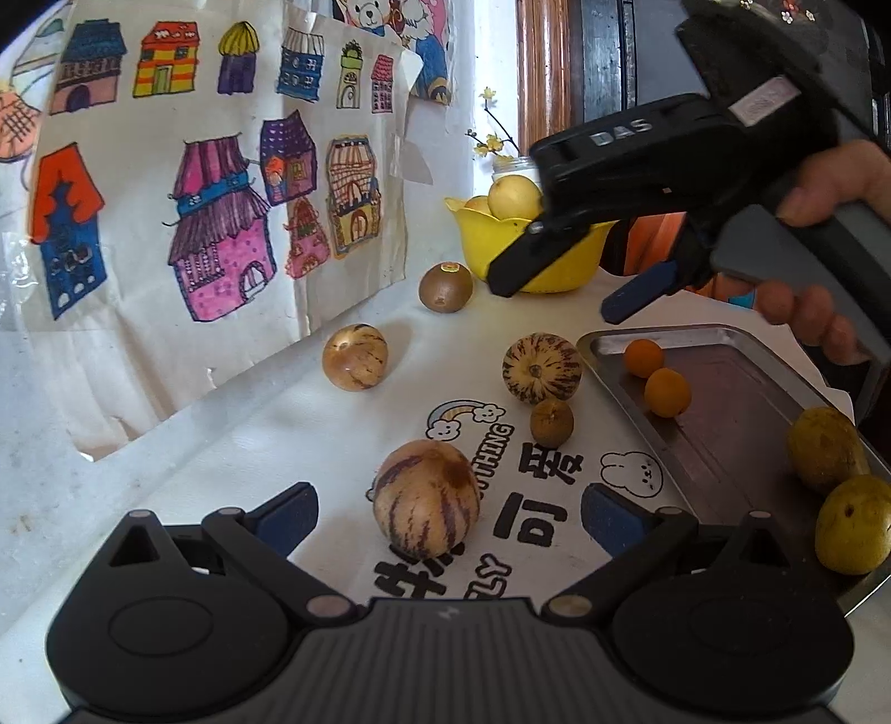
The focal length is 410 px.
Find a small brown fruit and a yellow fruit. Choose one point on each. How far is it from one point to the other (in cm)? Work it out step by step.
Small brown fruit: at (354, 355), depth ≈ 27.5 cm
Yellow fruit: at (515, 197), depth ≈ 37.3 cm
Difference in the image plane ≈ 20.9 cm
Depth difference = 37.3 − 27.5 = 9.8 cm
Total distance = √(difference in the image plane² + depth difference²) = √(20.9² + 9.8²) = 23.1 cm
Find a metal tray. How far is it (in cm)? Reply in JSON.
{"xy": [722, 453], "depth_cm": 22.8}
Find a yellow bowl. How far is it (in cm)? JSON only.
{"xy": [487, 237], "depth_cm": 42.6}
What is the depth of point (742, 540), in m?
0.07
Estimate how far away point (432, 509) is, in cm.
15.8
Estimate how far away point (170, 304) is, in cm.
18.9
